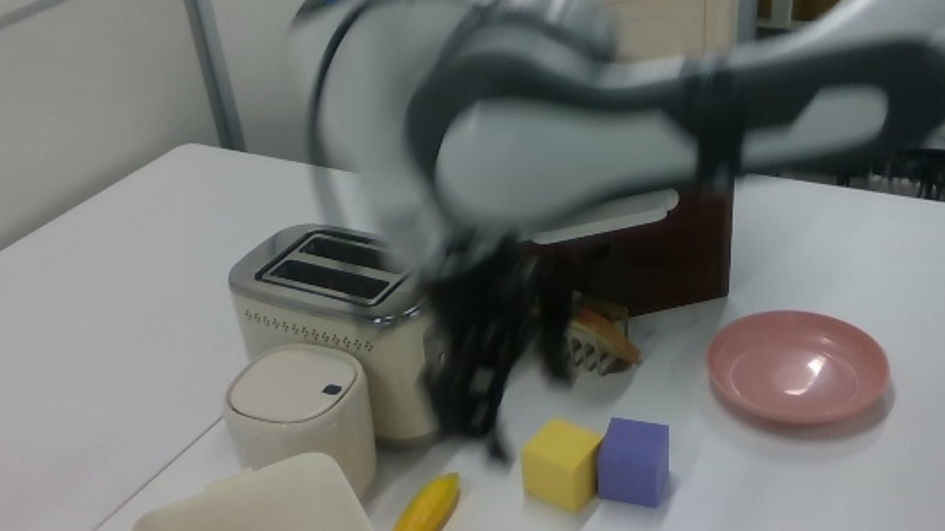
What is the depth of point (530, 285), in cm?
70.8
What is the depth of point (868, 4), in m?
0.51
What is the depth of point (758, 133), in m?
0.50
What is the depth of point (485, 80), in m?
0.50
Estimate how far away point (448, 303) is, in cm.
67.9
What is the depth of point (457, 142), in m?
0.51
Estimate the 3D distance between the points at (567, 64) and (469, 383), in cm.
28.8
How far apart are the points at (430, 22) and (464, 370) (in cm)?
23.3
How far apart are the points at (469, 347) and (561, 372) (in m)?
0.12
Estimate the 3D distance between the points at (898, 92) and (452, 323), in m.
0.31
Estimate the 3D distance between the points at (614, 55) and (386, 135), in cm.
13.4
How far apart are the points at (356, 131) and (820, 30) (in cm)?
25.4
